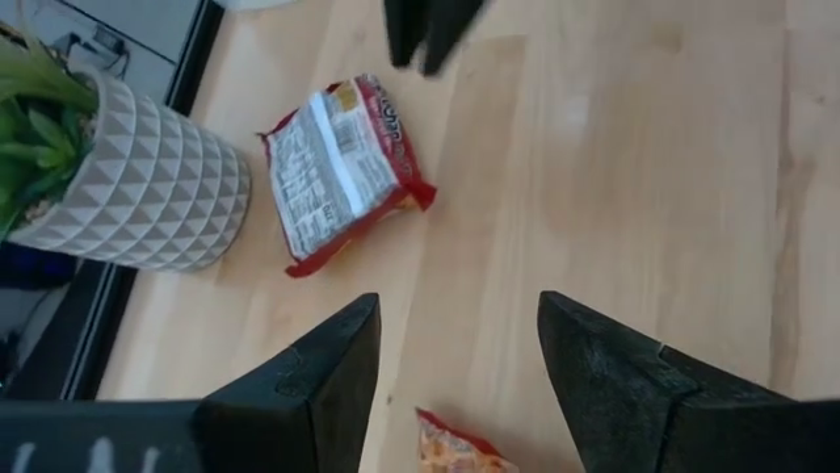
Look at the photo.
[request] Verify: TCP axis passes within 50 millimeters of the packet at (339, 151).
[reply] No
[request] Is the white patterned pot at (150, 210) located at the right of the gripper, in this picture?
[reply] No
[request] how far do I still have to push forward to be even with the white patterned pot at (150, 210)
Measure in millimetres. Number only.
[reply] 184
[request] How far should I advance the hand so its fingertips are level with the packet at (339, 151)? Measure in millimetres. Number only.
[reply] 192
